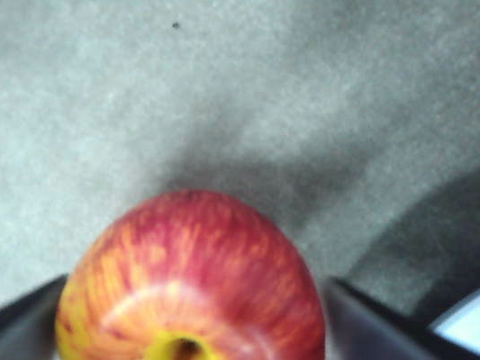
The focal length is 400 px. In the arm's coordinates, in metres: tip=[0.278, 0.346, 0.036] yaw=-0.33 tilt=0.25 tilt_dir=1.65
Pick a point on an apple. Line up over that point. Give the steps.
Apple: pixel (189, 306)
Going straight down, the gripper lands at: (200, 284)
Error right in the picture ≈ 0.001 m
Error up in the picture ≈ 0.009 m (measured in the arm's xy plane; from this camera angle, the point appears below the landing spot)
Picture right, in the arm's axes = (cos(yaw), sin(yaw)) = (cos(-0.33), sin(-0.33)) = (0.946, -0.324)
Picture up, in the arm's axes = (-sin(yaw), cos(yaw)) = (0.324, 0.946)
Move = error right × picture right + error up × picture up = 0.001 × (0.946, -0.324) + 0.009 × (0.324, 0.946) = (0.004, 0.008) m
New position = tip + move = (0.278, 0.346) + (0.004, 0.008) = (0.282, 0.354) m
Length of the move = √(0.004² + 0.008²) = 0.009 m
Lined up before the move (within 0.02 m)? 0.009 < 0.02, so yes
